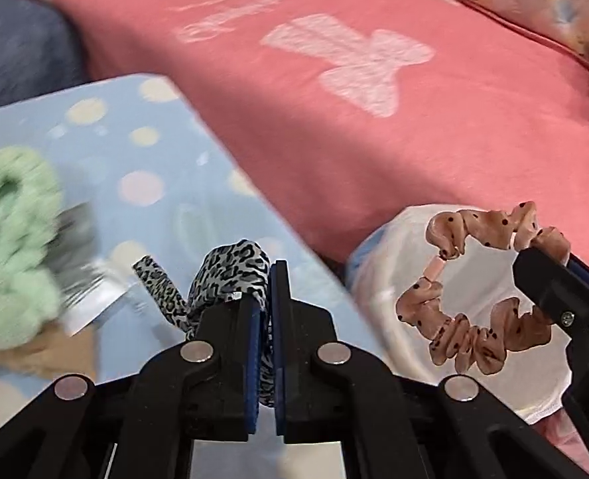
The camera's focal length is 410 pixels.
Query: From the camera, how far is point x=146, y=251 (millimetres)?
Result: 351 millimetres
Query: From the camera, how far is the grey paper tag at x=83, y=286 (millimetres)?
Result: 291 millimetres
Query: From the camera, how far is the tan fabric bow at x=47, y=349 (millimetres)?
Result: 249 millimetres
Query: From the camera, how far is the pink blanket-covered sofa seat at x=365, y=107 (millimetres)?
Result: 481 millimetres
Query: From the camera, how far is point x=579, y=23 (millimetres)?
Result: 721 millimetres
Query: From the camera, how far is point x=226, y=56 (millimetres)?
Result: 494 millimetres
